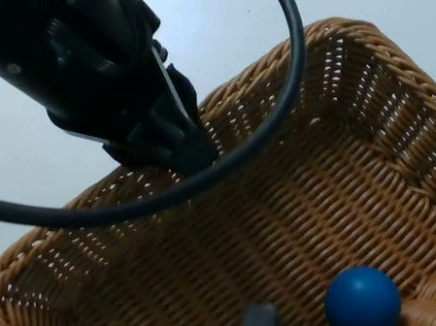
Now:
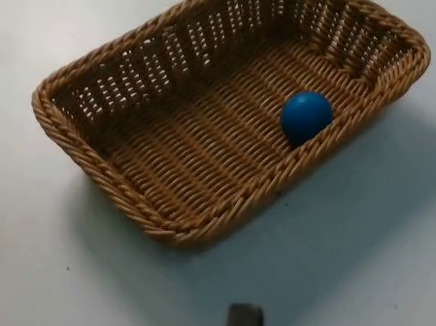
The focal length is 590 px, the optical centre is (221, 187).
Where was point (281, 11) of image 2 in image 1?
[335, 90]
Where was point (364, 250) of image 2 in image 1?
out of view
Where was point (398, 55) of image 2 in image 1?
out of view
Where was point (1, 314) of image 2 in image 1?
out of view
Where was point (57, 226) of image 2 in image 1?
out of view
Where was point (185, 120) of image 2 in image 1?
[197, 274]
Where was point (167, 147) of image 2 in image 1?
[170, 323]
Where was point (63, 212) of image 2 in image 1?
out of view
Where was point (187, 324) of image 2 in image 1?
out of view
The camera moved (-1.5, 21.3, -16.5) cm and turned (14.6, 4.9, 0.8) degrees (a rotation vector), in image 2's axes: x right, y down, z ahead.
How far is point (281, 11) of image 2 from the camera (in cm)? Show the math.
In image 1: (335, 90)
Lens distortion: small
Without the rotation = (335, 90) rotated by (-14.6, -4.9, -0.8) degrees = (282, 241)
Disparity in y = 241 - 11 = 230 px
Pixels from centre = 241 - 187 = 54 px
Depth = (focal length * move down - pixels from centre * move ahead) / disparity = (590 * 21.3 - 54 * (-16.5)) / 230 = (12567 - (-891)) / 230 = 13458 / 230 = 58.5 cm
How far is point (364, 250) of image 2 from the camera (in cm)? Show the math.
In image 1: out of view, so can't triangulate
Estimated depth ~ 46.0 cm
